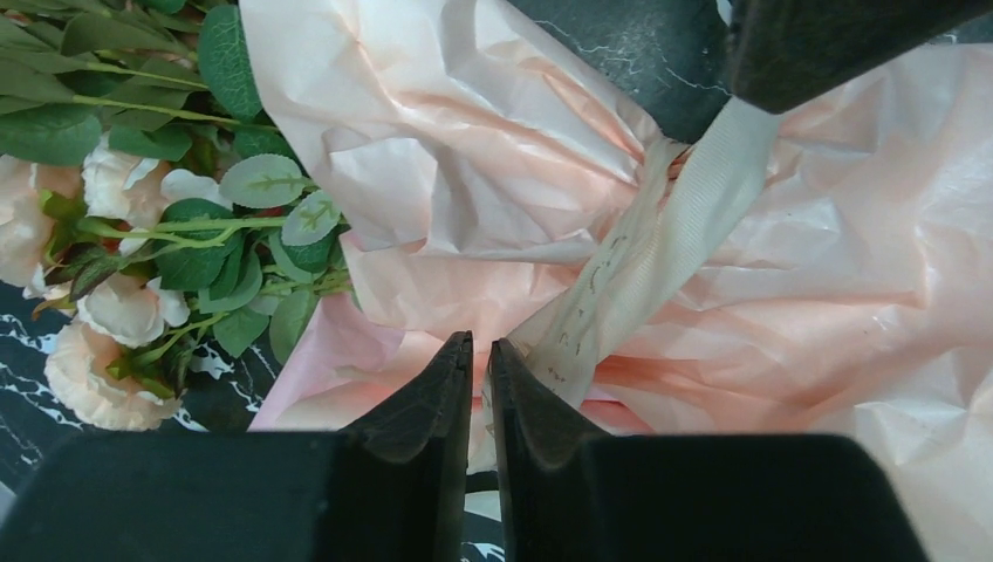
Q: Give the straight-line distance between the stem at (101, 67) and the tool tip. A rough figure will do. Tell me briefly.
A: Distance from the claw tips to the stem at (101, 67) is estimated at 20 centimetres.
Q: How distant is the pink paper at (466, 139) from the gripper fingertips? A rough figure will do. Tell me briefly.
A: The pink paper at (466, 139) sits 7 centimetres from the gripper's fingertips.
